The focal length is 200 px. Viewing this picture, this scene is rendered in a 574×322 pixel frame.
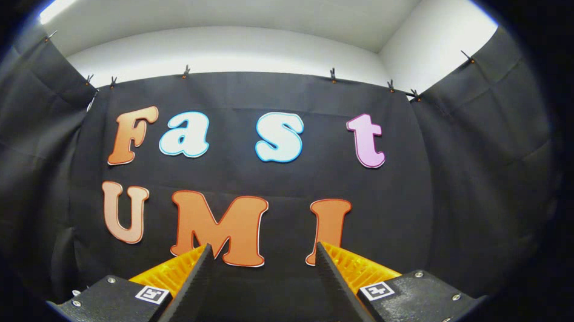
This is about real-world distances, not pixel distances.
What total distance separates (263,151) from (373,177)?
1.572 ft

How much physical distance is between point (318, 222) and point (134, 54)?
105.11 inches

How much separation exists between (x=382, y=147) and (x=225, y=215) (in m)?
0.757

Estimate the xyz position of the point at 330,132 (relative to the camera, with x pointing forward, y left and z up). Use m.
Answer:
(0.842, -0.191, 0.139)

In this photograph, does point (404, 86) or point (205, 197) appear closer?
point (205, 197)

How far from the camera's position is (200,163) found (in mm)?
712

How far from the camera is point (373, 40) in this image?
7.093ft

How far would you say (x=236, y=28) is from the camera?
6.499 feet

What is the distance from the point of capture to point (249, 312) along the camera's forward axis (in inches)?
20.04

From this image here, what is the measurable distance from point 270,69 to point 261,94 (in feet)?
3.771

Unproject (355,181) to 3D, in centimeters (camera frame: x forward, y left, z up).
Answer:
(77.0, -28.0, -9.2)

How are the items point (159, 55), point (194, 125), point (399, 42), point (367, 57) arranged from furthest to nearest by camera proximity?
point (367, 57)
point (399, 42)
point (159, 55)
point (194, 125)

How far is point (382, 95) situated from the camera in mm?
1022

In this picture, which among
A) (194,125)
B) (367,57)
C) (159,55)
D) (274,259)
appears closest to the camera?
(274,259)

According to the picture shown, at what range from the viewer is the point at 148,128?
752 mm

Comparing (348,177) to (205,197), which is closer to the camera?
(205,197)

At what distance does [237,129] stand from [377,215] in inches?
27.76

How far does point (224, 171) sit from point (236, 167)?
0.047m

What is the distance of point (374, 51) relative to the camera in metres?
2.374

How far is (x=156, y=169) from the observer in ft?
2.240

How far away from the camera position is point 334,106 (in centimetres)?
91.1

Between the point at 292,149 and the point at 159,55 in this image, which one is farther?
the point at 159,55

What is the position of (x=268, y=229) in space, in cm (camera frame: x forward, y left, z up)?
(65.0, 6.0, -27.4)
